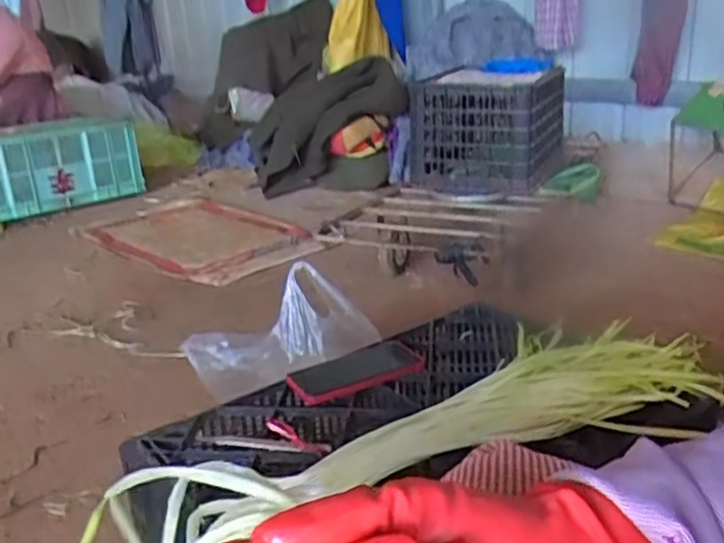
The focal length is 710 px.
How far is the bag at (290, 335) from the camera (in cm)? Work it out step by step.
Edges: (209, 392), (346, 296)
Real size ≈ 24.7 cm
Size in the image = √((346 − 209)² + (392 − 296)²) = 167 px
Distance from the camera = focal length × real size ÷ size in the image = 710 × 24.7 ÷ 167 = 105.0 cm
